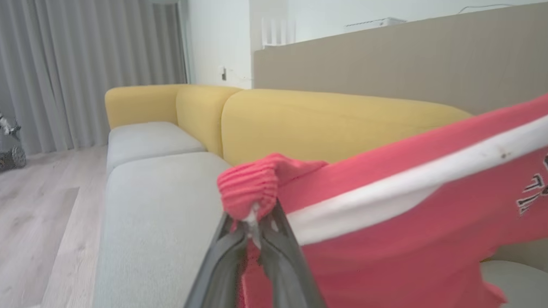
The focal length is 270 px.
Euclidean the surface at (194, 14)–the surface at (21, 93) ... 7 feet.
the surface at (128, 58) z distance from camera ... 10 feet.
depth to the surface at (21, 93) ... 8 feet.
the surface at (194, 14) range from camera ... 9 feet.
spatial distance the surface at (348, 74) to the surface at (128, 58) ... 10 feet.
